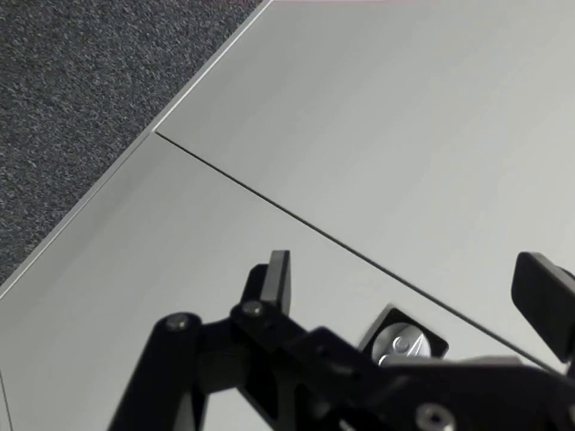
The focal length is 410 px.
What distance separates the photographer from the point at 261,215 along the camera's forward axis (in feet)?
2.452

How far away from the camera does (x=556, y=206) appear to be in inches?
19.08

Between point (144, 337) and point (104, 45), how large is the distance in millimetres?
759

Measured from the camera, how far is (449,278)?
510 mm

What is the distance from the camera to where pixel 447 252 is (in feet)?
1.738

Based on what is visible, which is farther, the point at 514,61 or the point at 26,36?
the point at 26,36

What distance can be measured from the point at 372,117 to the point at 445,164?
0.614 feet

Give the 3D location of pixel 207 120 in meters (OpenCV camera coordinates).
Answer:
(-0.196, -0.238, 1.036)

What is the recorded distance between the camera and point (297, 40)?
3.351ft

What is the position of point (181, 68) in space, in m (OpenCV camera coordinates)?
(-0.303, -0.423, 1.205)

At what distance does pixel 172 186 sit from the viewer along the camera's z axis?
0.950 meters

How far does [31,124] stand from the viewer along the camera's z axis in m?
1.053

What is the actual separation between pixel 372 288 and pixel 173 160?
64.2cm

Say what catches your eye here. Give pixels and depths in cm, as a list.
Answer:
- round silver handle [399,340]: 48.6 cm
- black plate [437,346]: 46.8 cm

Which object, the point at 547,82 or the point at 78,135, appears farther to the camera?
the point at 78,135

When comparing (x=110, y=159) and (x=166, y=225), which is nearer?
(x=166, y=225)

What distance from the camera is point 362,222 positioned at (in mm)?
626

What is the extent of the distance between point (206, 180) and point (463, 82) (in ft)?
1.768
